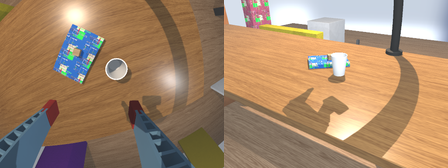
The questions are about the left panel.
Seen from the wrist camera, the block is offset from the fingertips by 85 mm to the left.
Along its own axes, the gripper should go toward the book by 56 mm to the left and 19 mm up.
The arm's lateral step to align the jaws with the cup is 51 mm to the right.
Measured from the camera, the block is 346 mm away.
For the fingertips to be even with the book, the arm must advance 296 mm.
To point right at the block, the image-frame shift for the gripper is up.
